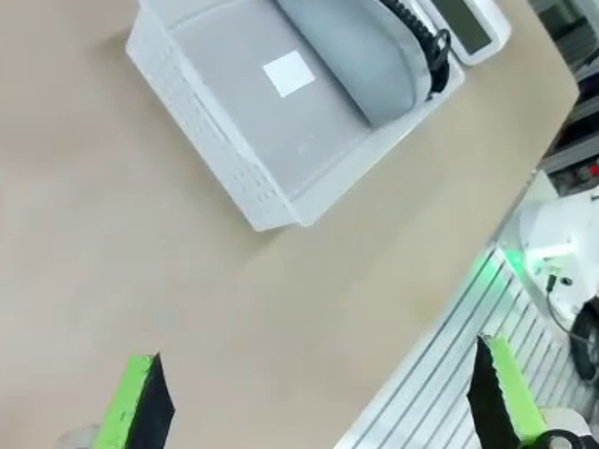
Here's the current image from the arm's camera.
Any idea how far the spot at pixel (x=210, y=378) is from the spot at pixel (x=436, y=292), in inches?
10.3 inches
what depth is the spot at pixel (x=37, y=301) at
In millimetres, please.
357 millimetres
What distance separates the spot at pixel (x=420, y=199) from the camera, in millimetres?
586 millimetres
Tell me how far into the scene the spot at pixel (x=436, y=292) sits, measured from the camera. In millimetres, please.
568 millimetres
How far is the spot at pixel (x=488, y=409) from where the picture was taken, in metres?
0.125 metres
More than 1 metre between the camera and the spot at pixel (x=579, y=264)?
no
